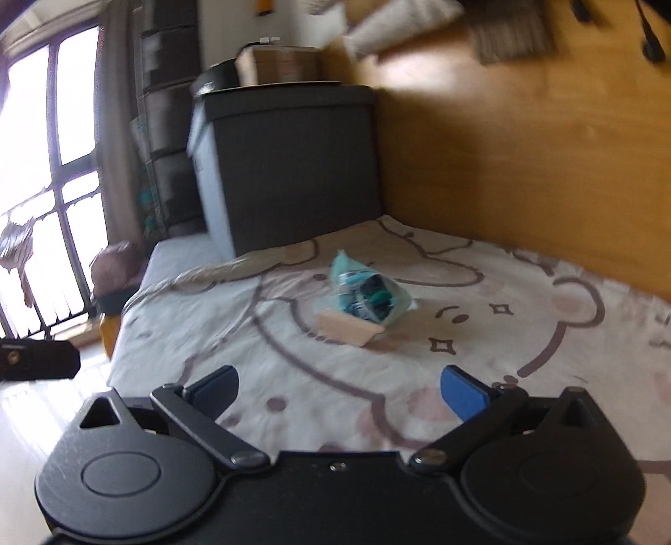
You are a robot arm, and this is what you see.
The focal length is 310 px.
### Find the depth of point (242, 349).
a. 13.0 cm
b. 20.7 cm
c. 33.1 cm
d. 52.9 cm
c. 33.1 cm

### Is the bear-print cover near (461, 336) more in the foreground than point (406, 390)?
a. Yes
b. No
b. No

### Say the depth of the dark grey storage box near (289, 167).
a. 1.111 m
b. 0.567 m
b. 0.567 m

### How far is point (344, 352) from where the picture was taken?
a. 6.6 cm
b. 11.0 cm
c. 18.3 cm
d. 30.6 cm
d. 30.6 cm

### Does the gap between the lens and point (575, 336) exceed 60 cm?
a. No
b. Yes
a. No

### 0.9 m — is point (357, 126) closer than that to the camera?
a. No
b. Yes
b. Yes

